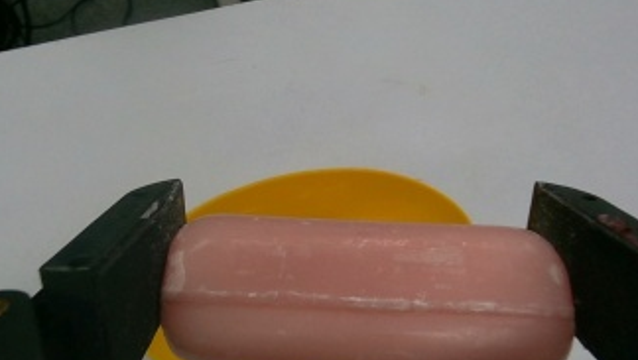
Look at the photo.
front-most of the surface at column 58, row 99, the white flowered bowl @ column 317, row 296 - no white flowered bowl in view
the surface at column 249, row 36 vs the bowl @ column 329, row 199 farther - the surface at column 249, row 36
